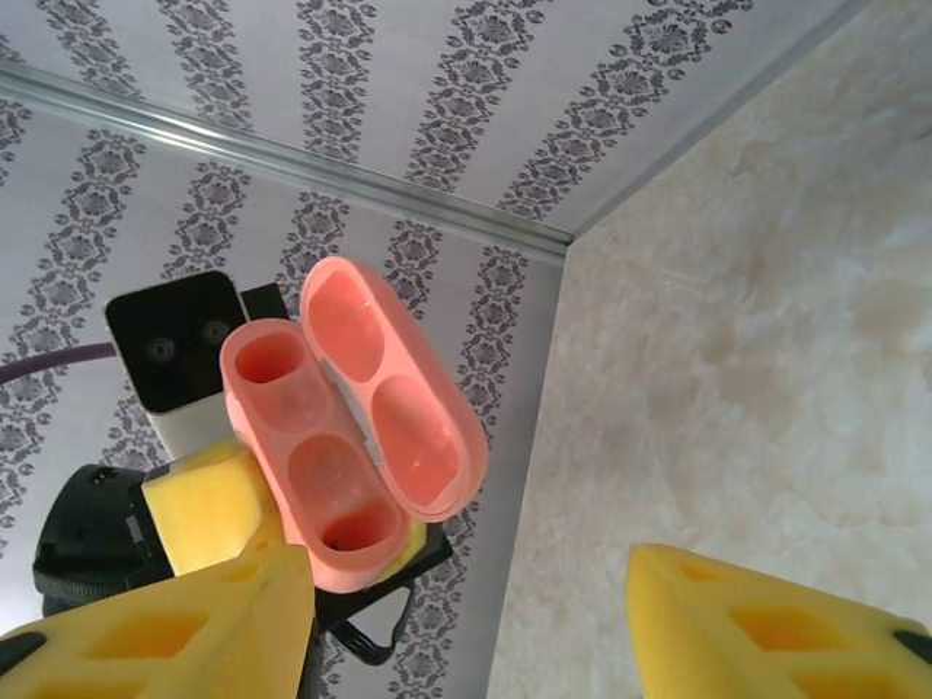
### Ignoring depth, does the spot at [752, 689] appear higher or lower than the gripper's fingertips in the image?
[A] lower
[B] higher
[A]

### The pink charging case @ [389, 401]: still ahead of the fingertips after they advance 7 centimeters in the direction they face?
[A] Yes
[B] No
[B]

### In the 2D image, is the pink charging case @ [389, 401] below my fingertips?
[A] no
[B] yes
[A]

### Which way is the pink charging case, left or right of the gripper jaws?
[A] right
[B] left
[B]

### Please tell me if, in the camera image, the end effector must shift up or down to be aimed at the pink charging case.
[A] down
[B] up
[B]

